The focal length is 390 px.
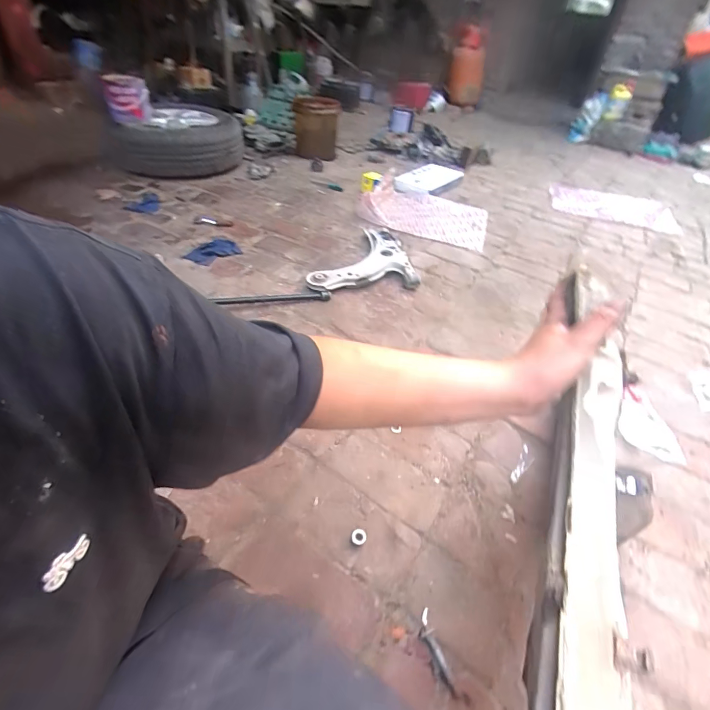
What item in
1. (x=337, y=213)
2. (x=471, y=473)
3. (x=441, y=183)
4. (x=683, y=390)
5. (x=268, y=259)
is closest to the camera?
(x=471, y=473)

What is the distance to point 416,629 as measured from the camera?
22.25 inches

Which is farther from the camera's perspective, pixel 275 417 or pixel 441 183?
pixel 441 183

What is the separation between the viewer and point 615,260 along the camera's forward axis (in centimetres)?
139.9

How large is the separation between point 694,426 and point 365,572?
2.784ft

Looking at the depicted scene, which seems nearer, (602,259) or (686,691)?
(686,691)

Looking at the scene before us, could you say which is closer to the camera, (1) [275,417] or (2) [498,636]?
(1) [275,417]

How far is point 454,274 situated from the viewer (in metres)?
1.34

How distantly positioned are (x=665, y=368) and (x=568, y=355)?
93.7 centimetres

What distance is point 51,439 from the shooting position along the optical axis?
0.613 ft

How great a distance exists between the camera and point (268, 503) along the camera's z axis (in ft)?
2.24

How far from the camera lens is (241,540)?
24.92 inches

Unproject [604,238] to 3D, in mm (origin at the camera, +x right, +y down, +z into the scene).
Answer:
(996, -466, 1550)

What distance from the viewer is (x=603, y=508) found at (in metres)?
0.39

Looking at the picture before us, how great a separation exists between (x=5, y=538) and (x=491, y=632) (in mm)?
630

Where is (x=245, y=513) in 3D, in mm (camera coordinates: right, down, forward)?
(-188, 272, 667)

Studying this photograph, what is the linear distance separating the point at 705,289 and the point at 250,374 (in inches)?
67.06

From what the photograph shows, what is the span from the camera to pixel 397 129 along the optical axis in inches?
89.60

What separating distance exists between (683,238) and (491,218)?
78.7 cm

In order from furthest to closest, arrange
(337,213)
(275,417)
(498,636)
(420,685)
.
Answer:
1. (337,213)
2. (498,636)
3. (420,685)
4. (275,417)

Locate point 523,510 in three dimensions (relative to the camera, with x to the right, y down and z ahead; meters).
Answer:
(0.315, 0.291, 0.728)

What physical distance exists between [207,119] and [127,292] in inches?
72.55

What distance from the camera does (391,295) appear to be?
1.22 meters
